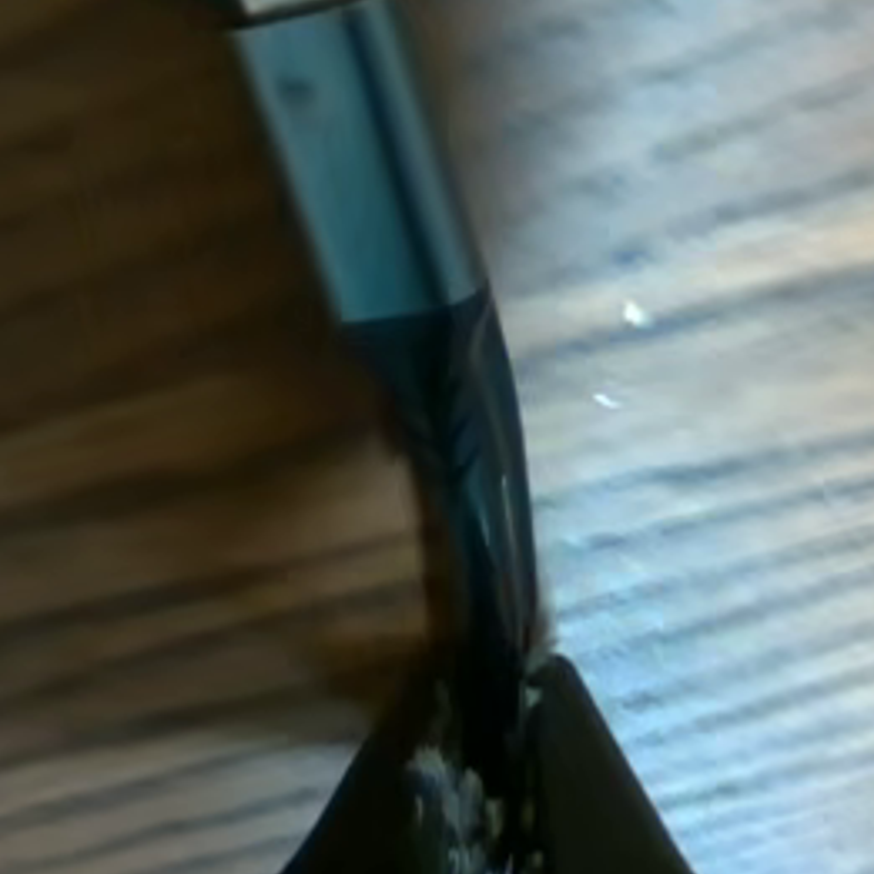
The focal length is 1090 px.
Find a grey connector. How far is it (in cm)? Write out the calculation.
Location: (319, 38)
Opposite edges: (266, 120), (409, 72)
Size in pixels = sqrt((409 - 266)^2 + (120 - 72)^2) = 151 px
True size: about 1.0 cm
Distance from the camera = focal length * true size / size in pixels = 1090 * 1.0 / 151 = 7.2 cm
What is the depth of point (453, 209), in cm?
8.1
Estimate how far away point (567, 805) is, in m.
0.065
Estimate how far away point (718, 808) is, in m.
0.106
